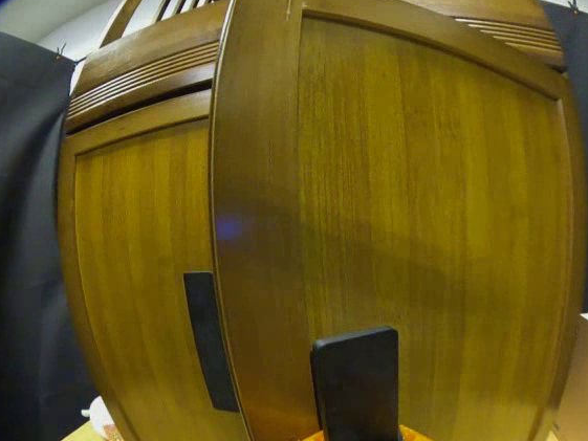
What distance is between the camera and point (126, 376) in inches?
14.62

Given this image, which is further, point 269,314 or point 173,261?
point 173,261

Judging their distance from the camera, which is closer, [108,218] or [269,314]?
[269,314]

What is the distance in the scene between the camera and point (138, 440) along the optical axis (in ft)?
1.273

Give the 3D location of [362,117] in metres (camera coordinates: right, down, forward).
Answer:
(0.034, -0.065, 0.174)

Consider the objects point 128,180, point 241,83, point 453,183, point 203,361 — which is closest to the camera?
point 241,83

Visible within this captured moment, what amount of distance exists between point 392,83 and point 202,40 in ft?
0.862

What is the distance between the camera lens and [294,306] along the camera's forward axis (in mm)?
154

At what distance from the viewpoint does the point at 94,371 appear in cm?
38.9

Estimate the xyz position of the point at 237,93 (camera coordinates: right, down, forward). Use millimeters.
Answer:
(-29, -67, 146)

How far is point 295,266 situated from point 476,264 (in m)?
0.122

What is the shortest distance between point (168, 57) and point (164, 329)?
0.352 metres

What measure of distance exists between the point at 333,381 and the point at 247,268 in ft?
0.220

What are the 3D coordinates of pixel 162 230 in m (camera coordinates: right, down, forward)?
(-0.137, 0.008, 0.333)

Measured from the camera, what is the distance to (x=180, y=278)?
329 mm

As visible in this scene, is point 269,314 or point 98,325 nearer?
point 269,314

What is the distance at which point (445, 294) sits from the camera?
0.609 feet

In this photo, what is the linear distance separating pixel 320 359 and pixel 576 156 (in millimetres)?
295

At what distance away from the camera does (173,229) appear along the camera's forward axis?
0.329m

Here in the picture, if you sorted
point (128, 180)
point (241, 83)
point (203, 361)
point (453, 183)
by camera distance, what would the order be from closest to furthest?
point (241, 83) → point (453, 183) → point (203, 361) → point (128, 180)

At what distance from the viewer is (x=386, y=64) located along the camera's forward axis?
0.177 metres

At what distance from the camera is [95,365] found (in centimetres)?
38.7

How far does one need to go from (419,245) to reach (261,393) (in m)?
0.126
